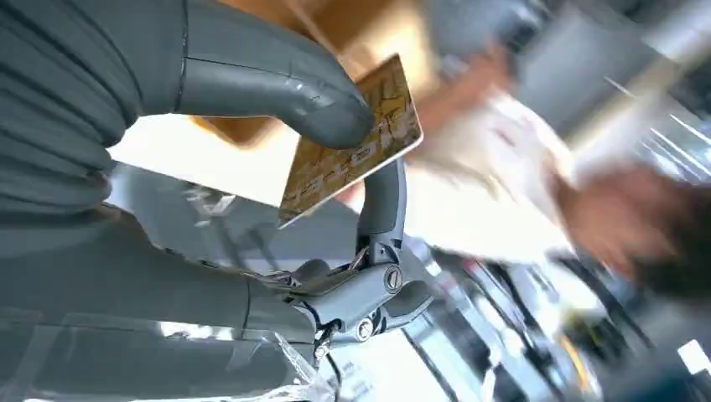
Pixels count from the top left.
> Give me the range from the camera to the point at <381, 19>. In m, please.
0.270 m.
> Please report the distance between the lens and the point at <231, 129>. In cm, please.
27.3 cm.
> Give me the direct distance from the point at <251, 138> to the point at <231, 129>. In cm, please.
1.6 cm.
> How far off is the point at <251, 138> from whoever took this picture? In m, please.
0.278 m.
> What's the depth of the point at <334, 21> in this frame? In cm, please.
28.6 cm.
